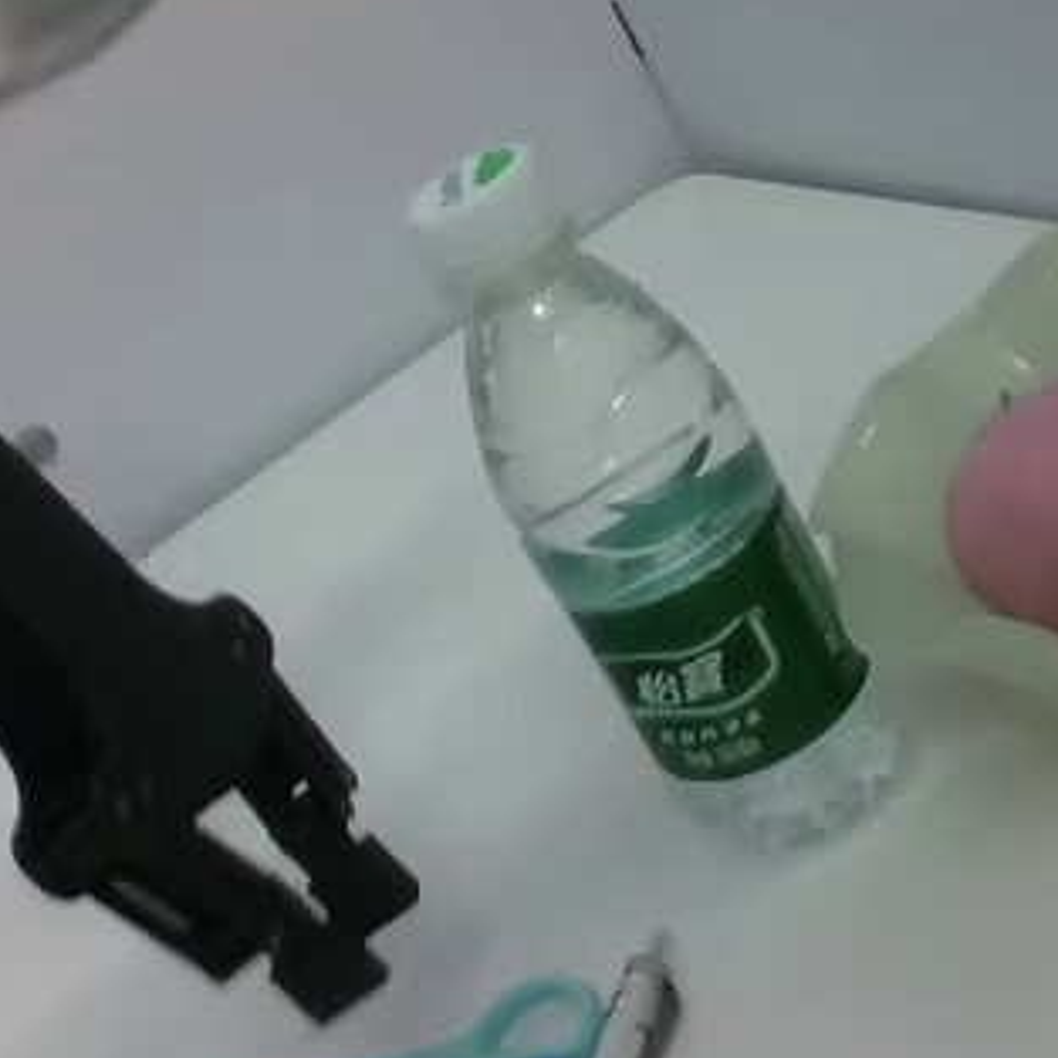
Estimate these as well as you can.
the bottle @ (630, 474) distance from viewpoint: 447 mm
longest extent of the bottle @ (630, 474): 180 mm
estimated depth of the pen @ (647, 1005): 463 mm
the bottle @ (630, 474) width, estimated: 58 mm
